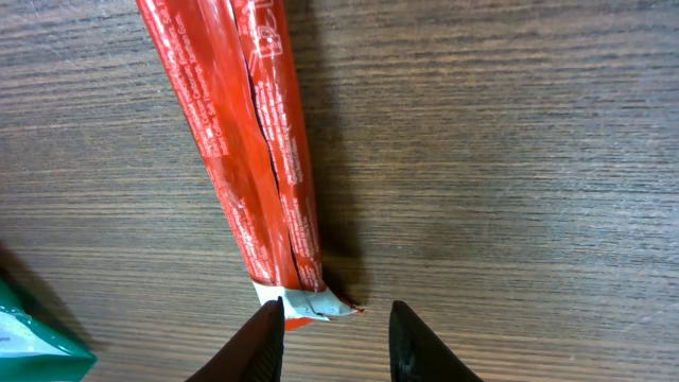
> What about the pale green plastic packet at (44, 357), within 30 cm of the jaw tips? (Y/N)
Y
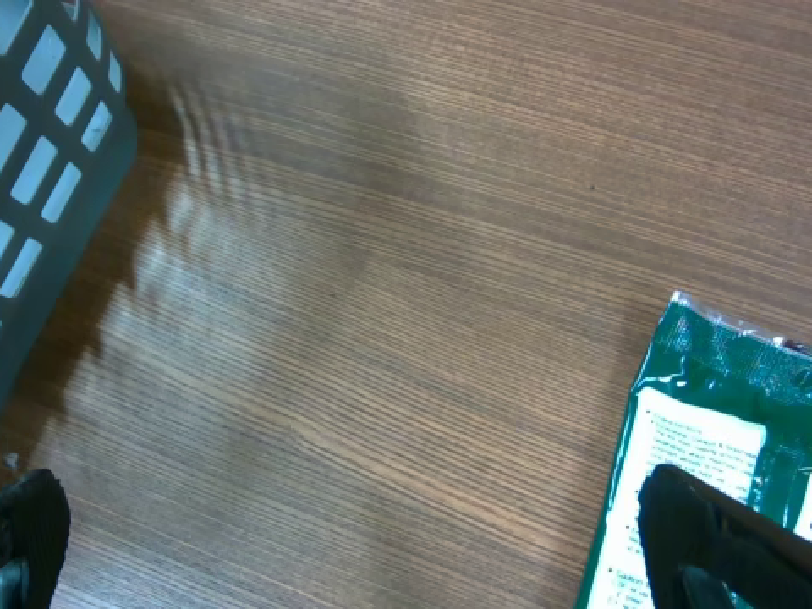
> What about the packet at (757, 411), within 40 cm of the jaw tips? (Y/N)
Y
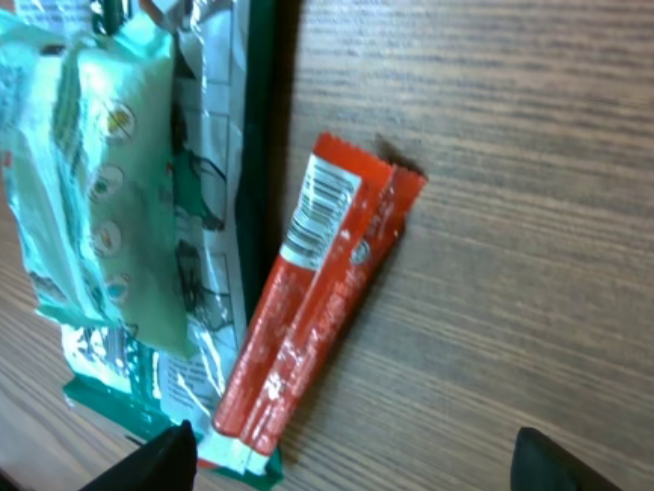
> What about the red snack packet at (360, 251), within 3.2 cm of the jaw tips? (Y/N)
N
